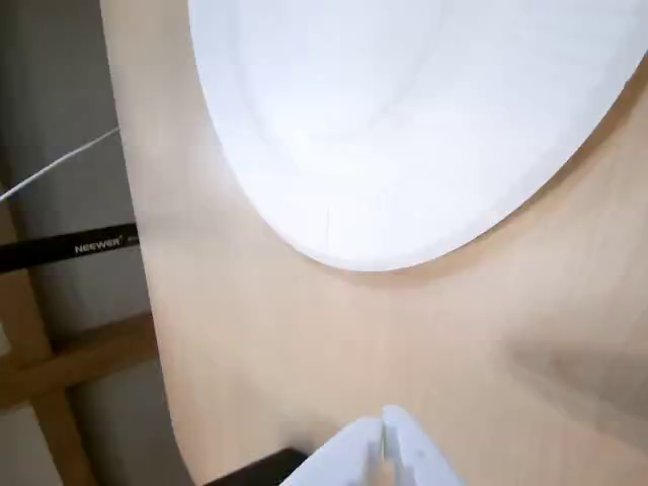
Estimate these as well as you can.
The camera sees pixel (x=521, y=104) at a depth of 0.087m.
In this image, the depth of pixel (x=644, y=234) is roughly 0.080m.
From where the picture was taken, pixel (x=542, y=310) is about 0.100m away.
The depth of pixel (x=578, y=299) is 0.093m.
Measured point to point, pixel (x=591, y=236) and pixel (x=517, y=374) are 0.047m apart.
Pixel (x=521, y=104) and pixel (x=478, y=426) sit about 0.105m from each other.
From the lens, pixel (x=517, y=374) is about 0.110m away.
